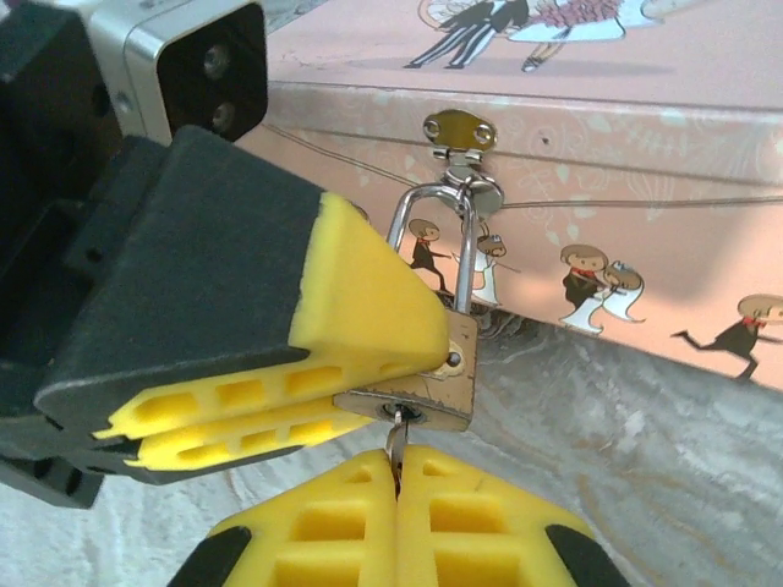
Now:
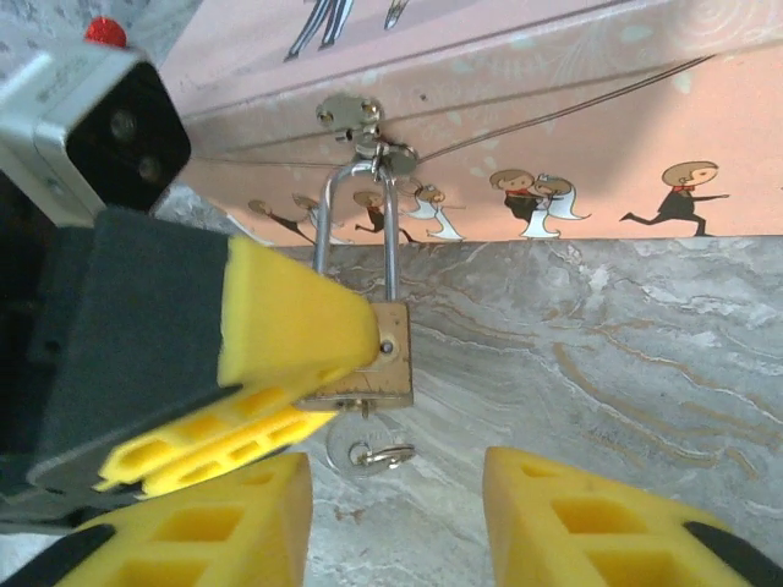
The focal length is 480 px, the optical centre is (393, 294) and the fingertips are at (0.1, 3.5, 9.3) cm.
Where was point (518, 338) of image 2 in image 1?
[542, 457]
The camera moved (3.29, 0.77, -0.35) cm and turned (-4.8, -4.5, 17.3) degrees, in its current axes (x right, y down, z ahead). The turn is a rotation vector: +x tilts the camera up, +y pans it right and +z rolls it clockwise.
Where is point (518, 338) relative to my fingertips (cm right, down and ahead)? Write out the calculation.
Match in image 1: (542, 457)
Lens distortion: small
Corrected for the turn = (542, 457) rotated by (4.8, 4.5, -17.3) degrees = (617, 361)
Parallax in x = 617 - 518 = 99 px
Pixels from centre = 617 - 393 = 224 px
Depth = (focal length · move right - pixels from centre · move ahead) / parallax = (480 · 3.29 - 224 · (-0.35)) / 99 = (1579.2 - (-78.4)) / 99 = 1657.6 / 99 = 16.7 cm
Right of the camera = (x - centre x) · depth / focal length = (518 - 393) · 16.7 / 480 = 4.3 cm
Down from the camera = (y - centre y) · depth / focal length = (338 - 294) · 16.7 / 480 = 1.5 cm
Offset = (right, down, depth) - fingertips = (4.3, 1.5, 16.7) - (0.1, 3.5, 9.3) = (4.2, -2.0, 7.4) cm
Is that point where the fingertips would close? no
